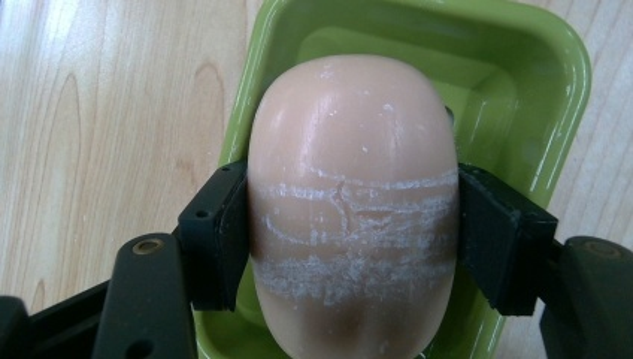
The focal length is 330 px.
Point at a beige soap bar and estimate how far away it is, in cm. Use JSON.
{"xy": [353, 160], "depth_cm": 6.6}
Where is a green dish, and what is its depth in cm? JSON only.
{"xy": [499, 54], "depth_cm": 9.3}
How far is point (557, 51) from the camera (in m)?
0.082
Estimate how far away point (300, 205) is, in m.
0.069
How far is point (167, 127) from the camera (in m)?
0.137
